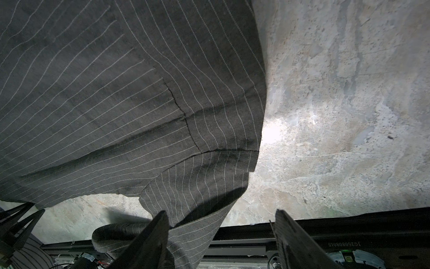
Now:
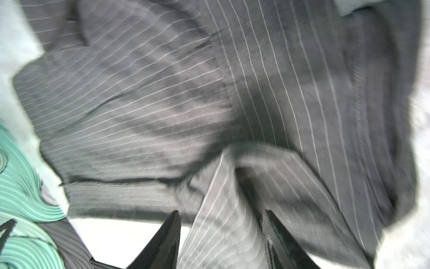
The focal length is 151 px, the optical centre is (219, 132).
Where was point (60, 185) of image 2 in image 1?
out of view
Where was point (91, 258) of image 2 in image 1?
[39, 243]
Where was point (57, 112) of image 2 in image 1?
out of view
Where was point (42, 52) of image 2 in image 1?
out of view
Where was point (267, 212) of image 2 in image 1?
on the gripper
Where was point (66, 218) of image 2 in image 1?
out of view
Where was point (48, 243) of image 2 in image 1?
out of view
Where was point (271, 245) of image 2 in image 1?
on the gripper
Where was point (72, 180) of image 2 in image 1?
out of view
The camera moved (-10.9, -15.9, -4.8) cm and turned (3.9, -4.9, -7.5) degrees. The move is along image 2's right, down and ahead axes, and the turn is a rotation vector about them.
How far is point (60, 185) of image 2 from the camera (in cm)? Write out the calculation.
Same point in image 1: out of view, so can't triangulate
Estimated depth ≈ 47.6 cm
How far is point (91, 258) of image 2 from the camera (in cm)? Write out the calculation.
Same point in image 1: (39, 243)
Lens distortion: small, but non-square pixels can throw off triangulation
Estimated depth ≈ 60.3 cm
